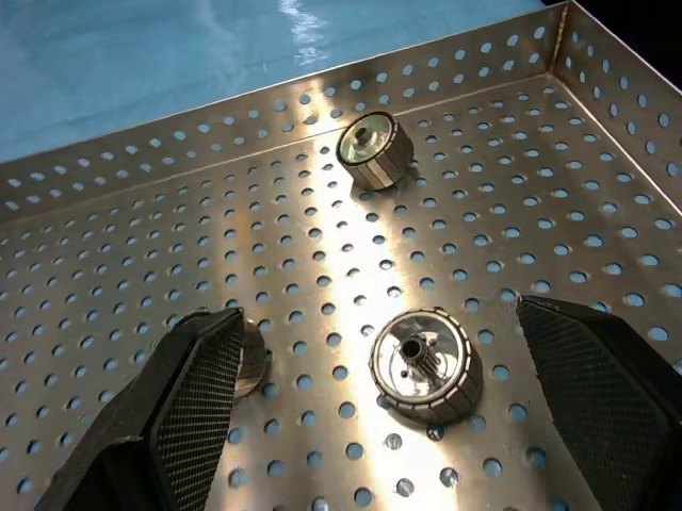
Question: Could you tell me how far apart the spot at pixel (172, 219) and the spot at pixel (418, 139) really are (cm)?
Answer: ~14.6 centimetres

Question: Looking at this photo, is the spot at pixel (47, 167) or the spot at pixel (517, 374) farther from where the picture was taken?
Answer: the spot at pixel (47, 167)

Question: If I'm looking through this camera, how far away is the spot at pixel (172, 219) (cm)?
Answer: ~23.8 centimetres

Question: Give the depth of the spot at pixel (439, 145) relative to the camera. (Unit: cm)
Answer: ~22.8 centimetres

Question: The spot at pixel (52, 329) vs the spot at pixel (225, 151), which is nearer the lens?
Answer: the spot at pixel (52, 329)

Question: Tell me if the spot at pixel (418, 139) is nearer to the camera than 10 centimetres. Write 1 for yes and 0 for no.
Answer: 0

